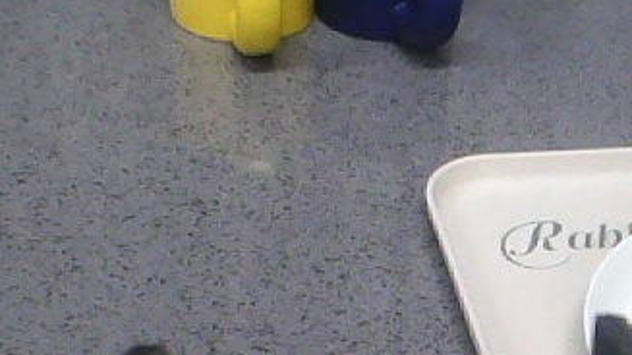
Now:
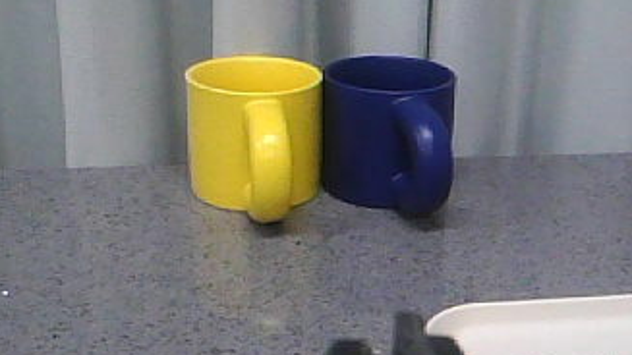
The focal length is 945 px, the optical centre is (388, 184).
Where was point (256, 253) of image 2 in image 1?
[242, 90]
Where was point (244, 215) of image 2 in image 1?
[229, 45]
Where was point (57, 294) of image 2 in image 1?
[22, 132]
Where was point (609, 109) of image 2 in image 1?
out of view
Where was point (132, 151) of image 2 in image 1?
out of view
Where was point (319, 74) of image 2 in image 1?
out of view
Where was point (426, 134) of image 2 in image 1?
out of view
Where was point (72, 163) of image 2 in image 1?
out of view
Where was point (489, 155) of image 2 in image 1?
out of view
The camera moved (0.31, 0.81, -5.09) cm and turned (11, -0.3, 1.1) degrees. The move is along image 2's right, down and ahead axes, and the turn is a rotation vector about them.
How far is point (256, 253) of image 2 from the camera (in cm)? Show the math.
Match in image 1: (242, 90)
Lens distortion: small
Without the rotation = (242, 90) rotated by (-11, 0.3, -1.1) degrees = (247, 275)
Shift in y = 275 - 253 = 22 px
Pixels from centre = 275 - 184 = 91 px
Depth = (focal length * move down - pixels from centre * move ahead) / shift = (945 * 0.81 - 91 * (-5.09)) / 22 = (765.45 - (-463.19)) / 22 = 1228.64 / 22 = 55.8 cm
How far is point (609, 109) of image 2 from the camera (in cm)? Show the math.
Match in image 1: out of view, so can't triangulate
Depth by eye: about 72.2 cm
